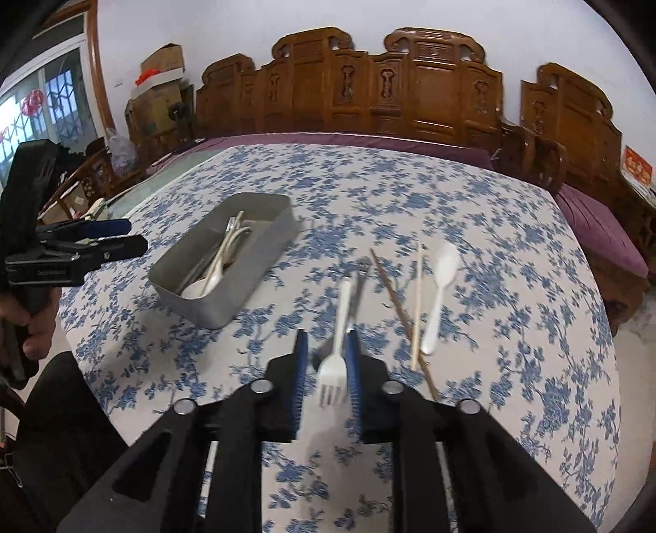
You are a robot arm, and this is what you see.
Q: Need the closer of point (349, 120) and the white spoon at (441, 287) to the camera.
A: The white spoon at (441, 287).
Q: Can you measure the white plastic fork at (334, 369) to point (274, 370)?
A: 12.7 cm.
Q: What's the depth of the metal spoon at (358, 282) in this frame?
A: 29.6 cm.
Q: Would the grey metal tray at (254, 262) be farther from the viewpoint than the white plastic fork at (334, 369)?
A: Yes.
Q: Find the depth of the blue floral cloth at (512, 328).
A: 22.4 cm.
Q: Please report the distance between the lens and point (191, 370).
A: 22.8 cm.
